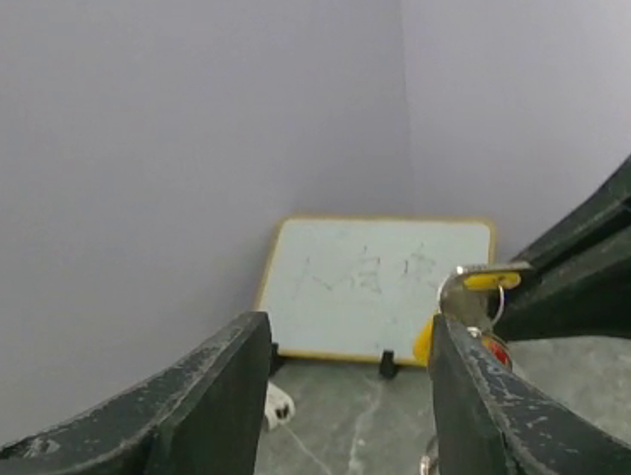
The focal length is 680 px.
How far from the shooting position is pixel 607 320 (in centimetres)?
17.3

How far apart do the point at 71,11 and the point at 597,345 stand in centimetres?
69.4

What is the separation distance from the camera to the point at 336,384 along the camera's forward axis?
2.623 ft

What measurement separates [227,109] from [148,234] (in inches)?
7.05

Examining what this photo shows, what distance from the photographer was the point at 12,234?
70.5 centimetres

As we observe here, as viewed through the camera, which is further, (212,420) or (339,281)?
(339,281)

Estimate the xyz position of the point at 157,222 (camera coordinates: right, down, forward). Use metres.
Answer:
(-0.184, -0.017, 0.811)

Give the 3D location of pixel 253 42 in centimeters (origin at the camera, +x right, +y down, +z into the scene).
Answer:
(-7.4, -23.8, 83.6)

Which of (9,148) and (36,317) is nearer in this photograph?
(9,148)

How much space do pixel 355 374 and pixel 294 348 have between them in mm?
80

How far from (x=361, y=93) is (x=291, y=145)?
14.1cm

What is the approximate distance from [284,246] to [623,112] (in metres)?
0.462

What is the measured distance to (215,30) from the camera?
2.624ft

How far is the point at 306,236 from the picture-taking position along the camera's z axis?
3.024 ft

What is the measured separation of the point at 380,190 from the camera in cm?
104.5

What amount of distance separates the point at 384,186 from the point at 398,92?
0.476 feet

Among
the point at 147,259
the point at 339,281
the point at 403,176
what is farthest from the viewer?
the point at 403,176

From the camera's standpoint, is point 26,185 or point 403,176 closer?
point 26,185

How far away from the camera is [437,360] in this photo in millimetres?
115

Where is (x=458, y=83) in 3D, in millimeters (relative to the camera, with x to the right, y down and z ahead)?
(202, -217, 941)

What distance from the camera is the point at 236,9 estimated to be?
31.90 inches

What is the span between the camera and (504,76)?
2.886 feet

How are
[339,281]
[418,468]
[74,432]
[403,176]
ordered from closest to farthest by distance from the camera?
1. [74,432]
2. [418,468]
3. [339,281]
4. [403,176]
